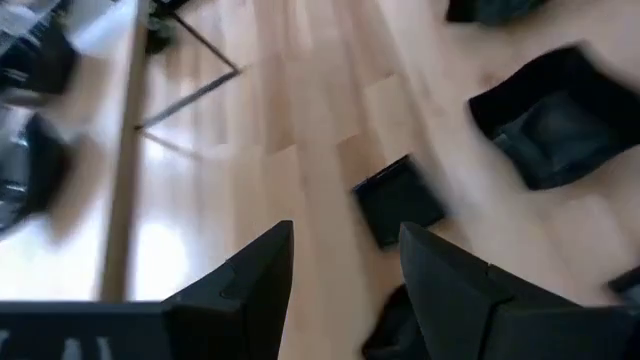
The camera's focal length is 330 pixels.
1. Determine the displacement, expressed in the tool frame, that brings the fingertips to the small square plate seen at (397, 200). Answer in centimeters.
It's 5.5 centimeters to the right, 5.6 centimeters down and 16.7 centimeters forward in the gripper's frame.
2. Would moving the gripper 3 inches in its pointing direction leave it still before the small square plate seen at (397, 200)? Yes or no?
Yes.
